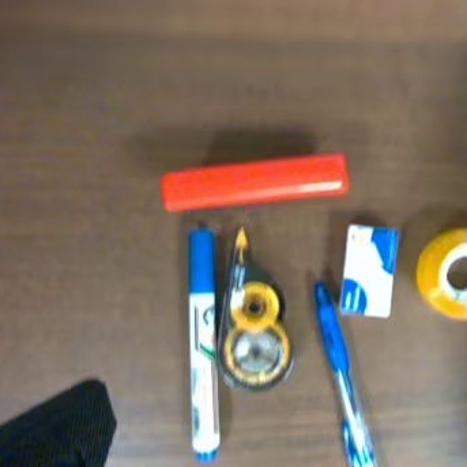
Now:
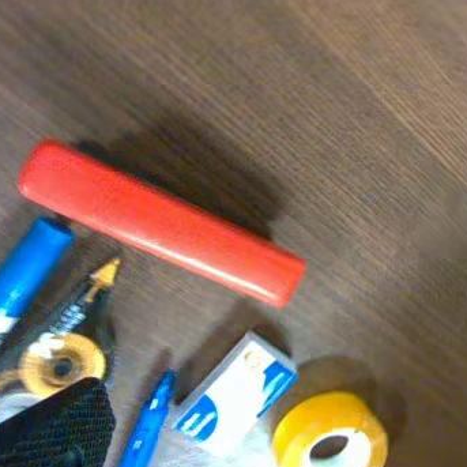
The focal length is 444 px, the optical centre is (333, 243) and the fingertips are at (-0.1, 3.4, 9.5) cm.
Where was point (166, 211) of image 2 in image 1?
[243, 172]
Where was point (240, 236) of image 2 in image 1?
[290, 160]
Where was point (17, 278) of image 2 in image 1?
[199, 267]
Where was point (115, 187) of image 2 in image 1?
[210, 176]
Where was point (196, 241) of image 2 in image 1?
[269, 178]
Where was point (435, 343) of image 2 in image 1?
out of view
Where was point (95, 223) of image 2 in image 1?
[212, 201]
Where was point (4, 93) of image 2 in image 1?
[138, 181]
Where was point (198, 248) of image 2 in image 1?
[272, 182]
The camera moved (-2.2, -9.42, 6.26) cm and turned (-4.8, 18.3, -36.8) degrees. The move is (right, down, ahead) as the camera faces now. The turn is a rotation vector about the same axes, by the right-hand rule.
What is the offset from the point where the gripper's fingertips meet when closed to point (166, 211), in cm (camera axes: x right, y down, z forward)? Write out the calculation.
Match in image 1: (243, 172)
Lens distortion: small
Corrected for the turn = (243, 172) rotated by (4.8, -18.3, 36.8) degrees = (171, 33)
Shift in y = 33 - 211 = -178 px
Pixels from centre = 33 - 243 = -210 px
Depth = (focal length * move down - pixels from centre * move ahead) / shift = (444 * (-9.42) - (-210) * 6.26) / (-178) = (-4182.48 - (-1314.6)) / (-178) = -2867.88 / (-178) = 16.1 cm
Right of the camera = (x - centre x) * depth / focal length = (166 - 333) * 16.1 / 444 = -6.1 cm
Down from the camera = (y - centre y) * depth / focal length = (211 - 243) * 16.1 / 444 = -1.2 cm
From the fingertips = (right, down, depth) - fingertips = (-6.1, -1.2, 16.1) - (-0.1, 3.4, 9.5) = (-6.0, -4.6, 6.6) cm
Is that point where the fingertips would close? no
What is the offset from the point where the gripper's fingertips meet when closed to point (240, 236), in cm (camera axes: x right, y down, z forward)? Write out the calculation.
Match in image 1: (290, 160)
Lens distortion: small
Corrected for the turn = (290, 160) rotated by (4.8, -18.3, 36.8) degrees = (223, 60)
Shift in y = 60 - 236 = -176 px
Pixels from centre = 60 - 243 = -183 px
Depth = (focal length * move down - pixels from centre * move ahead) / shift = (444 * (-9.42) - (-183) * 6.26) / (-176) = (-4182.48 - (-1145.58)) / (-176) = -3036.9 / (-176) = 17.3 cm
Right of the camera = (x - centre x) * depth / focal length = (240 - 333) * 17.3 / 444 = -3.6 cm
Down from the camera = (y - centre y) * depth / focal length = (236 - 243) * 17.3 / 444 = -0.3 cm
From the fingertips = (right, down, depth) - fingertips = (-3.6, -0.3, 17.3) - (-0.1, 3.4, 9.5) = (-3.5, -3.7, 7.8) cm
Is that point where the fingertips would close? no
